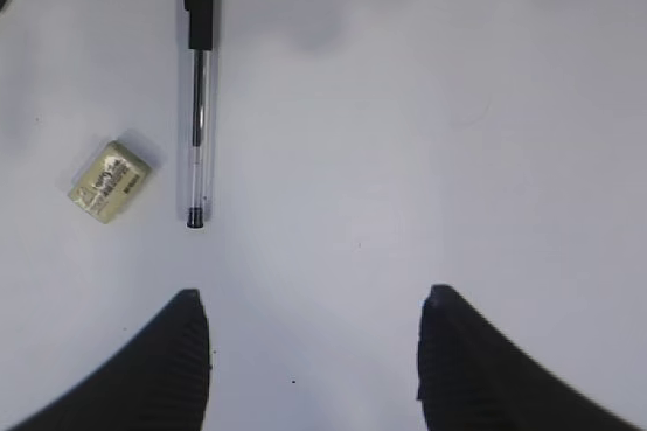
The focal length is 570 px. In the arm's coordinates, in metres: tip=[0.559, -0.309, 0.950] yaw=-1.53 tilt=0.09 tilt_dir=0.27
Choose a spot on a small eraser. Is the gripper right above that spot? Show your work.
Small eraser: pixel (116, 176)
Where the gripper would land: (311, 126)
Error right in the image ≈ -0.089 m
Error up in the image ≈ -0.020 m
Image right, in the arm's axes = (cos(yaw), sin(yaw)) = (cos(-1.53), sin(-1.53)) = (0.041, -0.999)
Image up, in the arm's axes = (-sin(yaw), cos(yaw)) = (0.999, 0.041)
Move = error right × image right + error up × image up = -0.089 × (0.041, -0.999) + (-0.020) × (0.999, 0.041) = (-0.024, 0.088) m
Target = tip + move = (0.559, -0.309) + (-0.024, 0.088) = (0.535, -0.221) m
Length of the move = √((-0.024)² + 0.088²) = 0.091 m
Lined up (within 0.02 m)? 0.091 ≥ 0.02, so no
